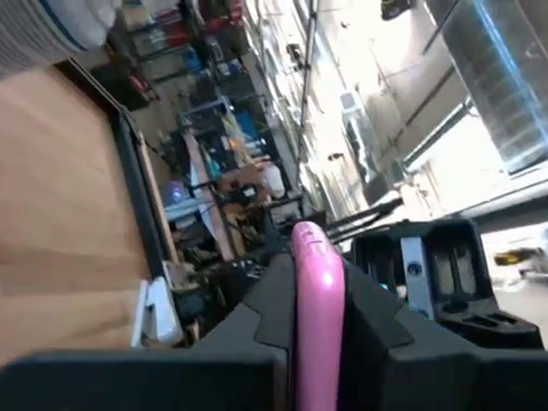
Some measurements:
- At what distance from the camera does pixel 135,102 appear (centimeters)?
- approximately 285.2 cm
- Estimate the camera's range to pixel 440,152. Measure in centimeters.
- approximately 365.7 cm
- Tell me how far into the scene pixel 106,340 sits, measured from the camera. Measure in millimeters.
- approximately 399 mm
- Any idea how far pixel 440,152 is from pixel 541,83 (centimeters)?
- approximately 152.6 cm
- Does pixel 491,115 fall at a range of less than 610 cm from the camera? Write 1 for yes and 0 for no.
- 1
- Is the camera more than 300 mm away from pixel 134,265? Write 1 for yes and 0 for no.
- 1
